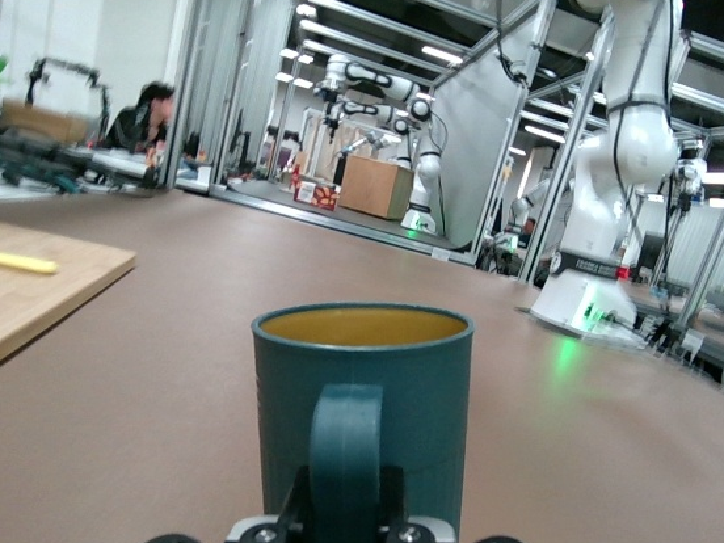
1. The gripper should point straight at the cup. How far must it move in each in-plane direction, in cm?
1.5 centimeters to the right; 4.8 centimeters up
